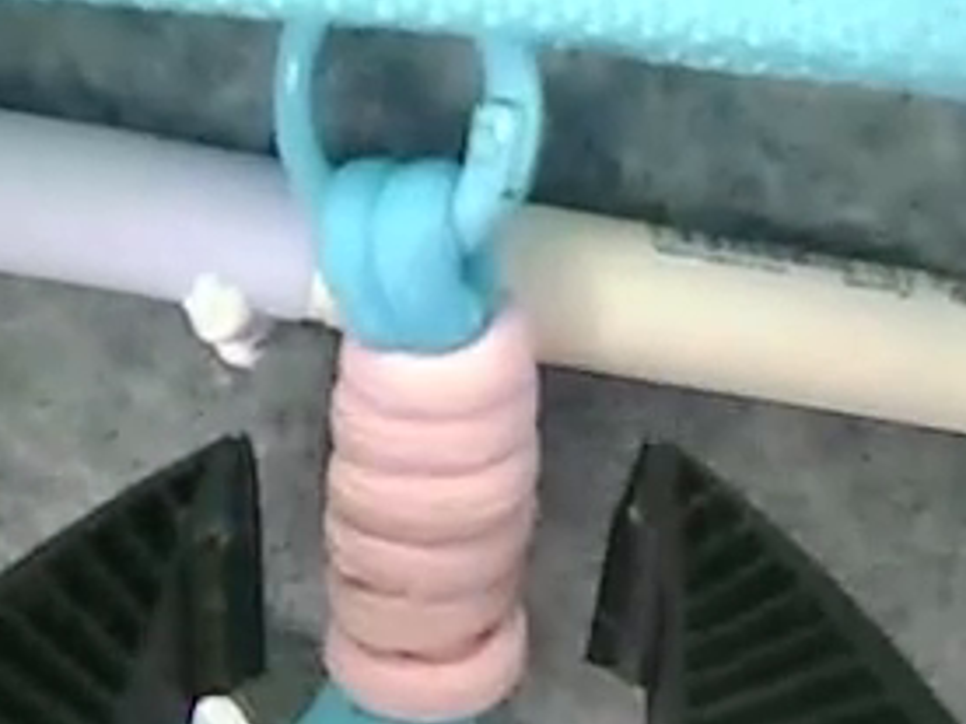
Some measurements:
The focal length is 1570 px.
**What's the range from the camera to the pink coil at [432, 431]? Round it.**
about 11 cm

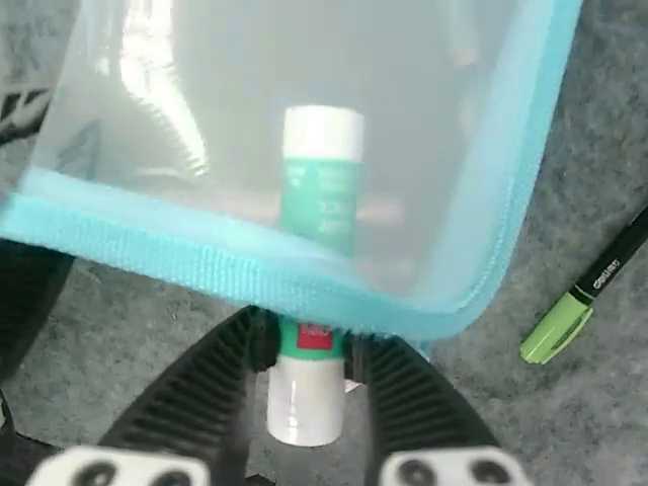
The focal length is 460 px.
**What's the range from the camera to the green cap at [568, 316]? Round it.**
about 23 cm

